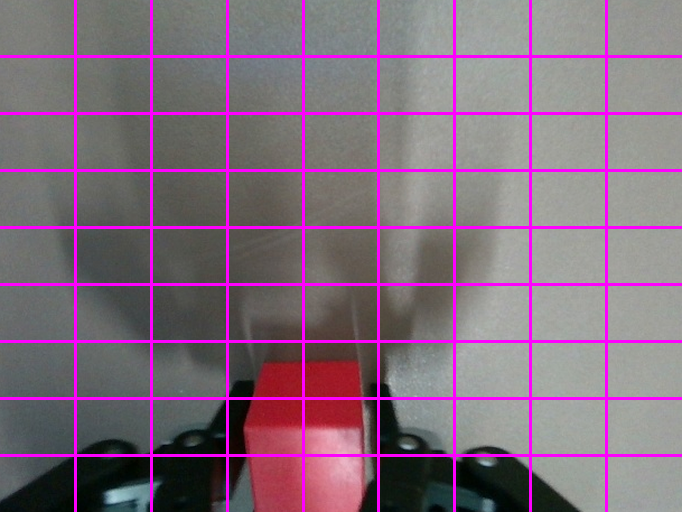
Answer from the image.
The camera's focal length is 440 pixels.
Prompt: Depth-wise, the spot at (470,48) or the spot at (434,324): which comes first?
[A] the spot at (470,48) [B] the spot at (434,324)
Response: A

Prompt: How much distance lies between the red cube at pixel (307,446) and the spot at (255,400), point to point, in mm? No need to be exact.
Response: 21 mm

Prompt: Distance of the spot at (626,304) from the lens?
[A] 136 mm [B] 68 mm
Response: A

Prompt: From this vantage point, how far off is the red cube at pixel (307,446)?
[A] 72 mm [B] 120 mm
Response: B

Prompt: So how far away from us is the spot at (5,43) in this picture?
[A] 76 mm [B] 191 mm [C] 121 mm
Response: C

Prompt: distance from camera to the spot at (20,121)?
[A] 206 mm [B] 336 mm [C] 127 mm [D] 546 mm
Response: C

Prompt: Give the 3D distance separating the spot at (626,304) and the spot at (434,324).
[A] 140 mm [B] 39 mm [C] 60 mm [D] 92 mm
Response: C

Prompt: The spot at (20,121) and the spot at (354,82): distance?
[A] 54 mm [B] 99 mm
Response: B

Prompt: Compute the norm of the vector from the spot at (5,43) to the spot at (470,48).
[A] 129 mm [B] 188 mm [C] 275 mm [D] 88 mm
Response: A

